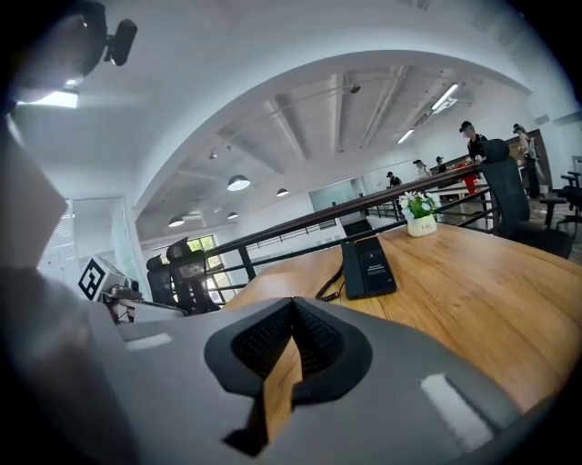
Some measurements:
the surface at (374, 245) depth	388 millimetres
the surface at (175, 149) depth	1129 millimetres
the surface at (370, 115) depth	3447 millimetres
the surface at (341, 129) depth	4153 millimetres
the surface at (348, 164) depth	5792 millimetres
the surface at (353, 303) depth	299 millimetres
